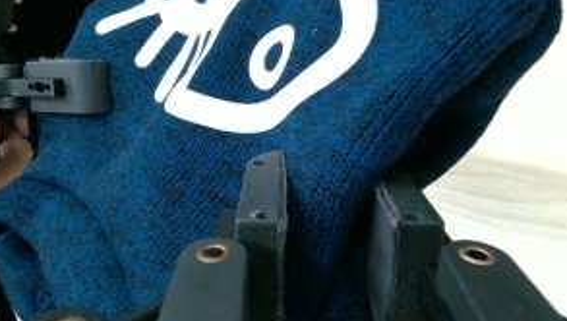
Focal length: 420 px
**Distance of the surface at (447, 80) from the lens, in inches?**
3.2 inches

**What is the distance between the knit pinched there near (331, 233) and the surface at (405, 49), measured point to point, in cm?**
4.0 centimeters

